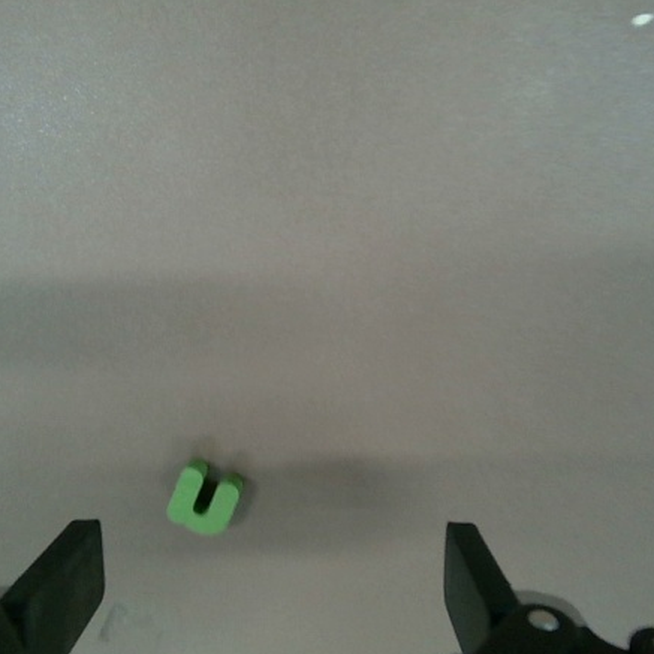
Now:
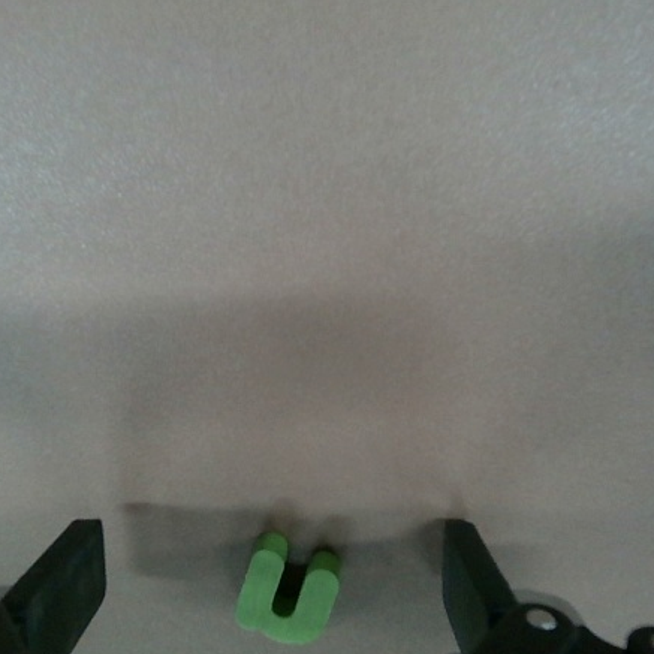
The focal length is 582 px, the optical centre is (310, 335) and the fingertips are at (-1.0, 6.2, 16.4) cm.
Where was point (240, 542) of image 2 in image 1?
[174, 463]
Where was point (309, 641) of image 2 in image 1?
[217, 532]
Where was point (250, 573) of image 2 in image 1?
[179, 484]
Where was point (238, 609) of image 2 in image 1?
[169, 509]
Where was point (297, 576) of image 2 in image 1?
[211, 487]
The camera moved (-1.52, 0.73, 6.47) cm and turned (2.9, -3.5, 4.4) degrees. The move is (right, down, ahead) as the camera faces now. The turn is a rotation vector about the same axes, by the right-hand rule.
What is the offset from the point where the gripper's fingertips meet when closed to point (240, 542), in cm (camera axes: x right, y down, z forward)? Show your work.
Match in image 1: (174, 463)
Lens distortion: small
Without the rotation = (174, 463) rotated by (-2.9, 3.5, -4.4) degrees = (221, 501)
Shift in y = 501 − 542 = -41 px
Pixels from centre = 501 − 335 = 166 px
Depth = (focal length × move down − pixels from centre × move ahead) ÷ shift = (582 × 0.73 − 166 × 6.47) ÷ (-41) = (424.86 − 1074.02) ÷ (-41) = -649.16 ÷ (-41) = 15.8 cm
Right of the camera = (x − centre x) × depth ÷ focal length = (240 − 310) × 15.8 ÷ 582 = -1.9 cm
Down from the camera = (y − centre y) × depth ÷ focal length = (542 − 335) × 15.8 ÷ 582 = 5.6 cm
From the fingertips = (right, down, depth) − fingertips = (-1.9, 5.6, 15.8) − (-1.0, 6.2, 16.4) = (-0.9, -0.6, -0.6) cm
Between the fingers? yes
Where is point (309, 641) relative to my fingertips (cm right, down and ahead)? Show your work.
Match in image 1: (217, 532)
Lens distortion: small
Without the rotation = (217, 532) rotated by (-2.9, 3.5, -4.4) degrees = (268, 569)
Shift in y = 569 − 641 = -72 px
Pixels from centre = 569 − 335 = 234 px
Depth = (focal length × move down − pixels from centre × move ahead) ÷ shift = (582 × 0.73 − 234 × 6.47) ÷ (-72) = (424.86 − 1513.98) ÷ (-72) = -1089.12 ÷ (-72) = 15.1 cm
Right of the camera = (x − centre x) × depth ÷ focal length = (309 − 310) × 15.1 ÷ 582 = 0.0 cm
Down from the camera = (y − centre y) × depth ÷ focal length = (641 − 335) × 15.1 ÷ 582 = 7.9 cm
From the fingertips = (right, down, depth) − fingertips = (0.0, 7.9, 15.1) − (-1.0, 6.2, 16.4) = (1.0, 1.7, -1.3) cm
Between the fingers? maybe
